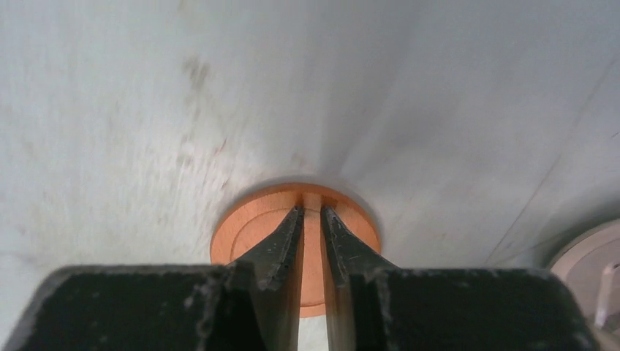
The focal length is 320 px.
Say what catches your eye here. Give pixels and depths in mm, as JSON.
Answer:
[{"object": "small saucer", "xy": [246, 227], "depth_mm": 160}]

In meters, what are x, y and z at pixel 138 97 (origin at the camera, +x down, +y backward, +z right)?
(-0.033, -0.130, -0.072)

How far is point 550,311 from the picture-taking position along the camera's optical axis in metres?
0.031

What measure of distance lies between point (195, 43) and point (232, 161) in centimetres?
5.1

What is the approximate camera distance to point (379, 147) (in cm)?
14.3

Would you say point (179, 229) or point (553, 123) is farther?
point (179, 229)

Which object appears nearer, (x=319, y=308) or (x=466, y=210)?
(x=466, y=210)

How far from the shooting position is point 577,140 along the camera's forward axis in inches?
5.66

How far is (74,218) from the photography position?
157 mm

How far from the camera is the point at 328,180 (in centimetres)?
15.1

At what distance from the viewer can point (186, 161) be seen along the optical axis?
14.4 centimetres

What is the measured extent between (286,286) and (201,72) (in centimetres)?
9.2

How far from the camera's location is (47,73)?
0.407 ft

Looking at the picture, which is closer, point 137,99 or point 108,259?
point 137,99

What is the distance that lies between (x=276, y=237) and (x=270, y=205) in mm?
48

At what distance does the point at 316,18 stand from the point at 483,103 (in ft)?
0.259

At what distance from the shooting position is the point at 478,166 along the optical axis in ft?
0.489

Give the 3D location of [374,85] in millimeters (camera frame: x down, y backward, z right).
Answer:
(-37, -130, 26)
